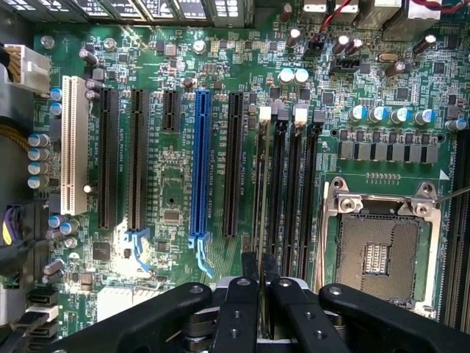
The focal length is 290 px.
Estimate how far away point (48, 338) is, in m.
0.195
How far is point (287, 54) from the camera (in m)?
0.181
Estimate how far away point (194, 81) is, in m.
0.184
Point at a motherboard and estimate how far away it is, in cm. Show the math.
Pixel: (206, 146)
Edges: (31, 181), (453, 162)
Apparent size = √((453 − 31)² + (181 − 162)²) = 422 px
Physical size ≈ 26.9 cm
Depth = focal length × physical size ÷ apparent size = 290 × 26.9 ÷ 422 = 18.5 cm
